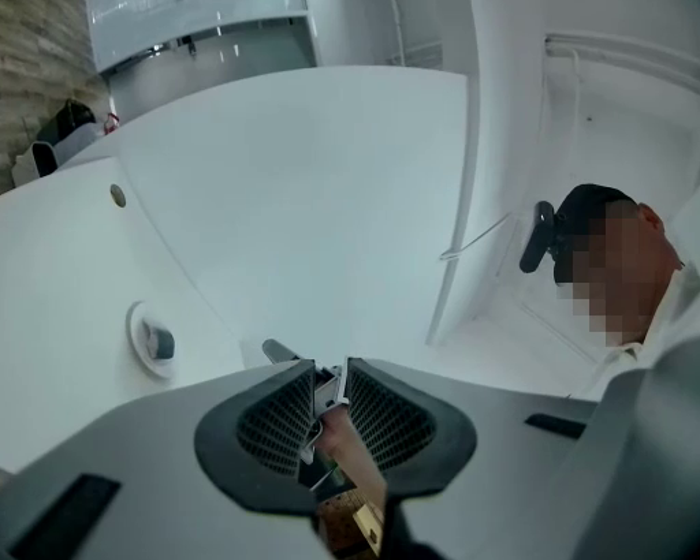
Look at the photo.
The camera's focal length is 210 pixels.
**Question:** From the camera's point of view, which is nearer: the spot at pixel (271, 81) or the spot at pixel (163, 232)?
**Answer:** spot at pixel (271, 81)

**Question:** How much distance separates the camera from the spot at pixel (402, 190)? (in cm) Digits only.
**Answer:** 84.6

**Question:** Depth reading at the spot at pixel (345, 316)? (in cm) Digits only.
**Answer:** 112.8

**Question:** Can you tell how far the spot at pixel (506, 314) is from the camera? (in cm) Digits only.
**Answer:** 222.0

